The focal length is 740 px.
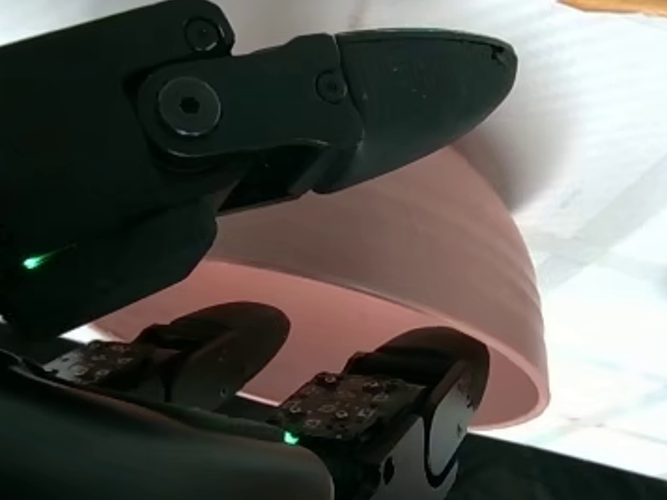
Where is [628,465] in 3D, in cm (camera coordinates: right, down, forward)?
(19.9, 14.6, 48.6)

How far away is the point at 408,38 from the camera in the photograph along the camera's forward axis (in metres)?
0.098

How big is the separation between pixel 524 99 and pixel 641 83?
1.00 inches

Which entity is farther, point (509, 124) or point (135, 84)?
point (509, 124)

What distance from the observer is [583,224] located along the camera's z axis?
21.3 centimetres

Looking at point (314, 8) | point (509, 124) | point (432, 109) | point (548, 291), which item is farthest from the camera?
point (548, 291)

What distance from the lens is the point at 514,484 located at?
77.3cm

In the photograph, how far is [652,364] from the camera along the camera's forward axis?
0.306 m

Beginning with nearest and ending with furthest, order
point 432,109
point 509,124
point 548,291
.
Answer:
point 432,109, point 509,124, point 548,291

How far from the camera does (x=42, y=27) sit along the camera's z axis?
17.8cm

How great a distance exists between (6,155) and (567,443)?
454 mm

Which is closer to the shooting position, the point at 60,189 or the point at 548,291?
the point at 60,189

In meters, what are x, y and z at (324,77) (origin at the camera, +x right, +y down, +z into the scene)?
(-0.001, -0.021, 0.091)

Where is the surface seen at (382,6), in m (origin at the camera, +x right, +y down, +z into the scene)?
(0.010, -0.049, 0.150)

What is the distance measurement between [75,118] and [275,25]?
0.092m

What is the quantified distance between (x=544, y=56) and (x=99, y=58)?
0.103 metres

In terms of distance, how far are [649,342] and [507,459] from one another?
535 millimetres

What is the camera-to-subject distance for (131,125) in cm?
8.1

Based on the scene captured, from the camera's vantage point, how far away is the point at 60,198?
0.076m

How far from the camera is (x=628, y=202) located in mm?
198

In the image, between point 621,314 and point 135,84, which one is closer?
point 135,84

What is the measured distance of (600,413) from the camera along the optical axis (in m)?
0.389

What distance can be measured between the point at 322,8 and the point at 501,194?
0.080 m
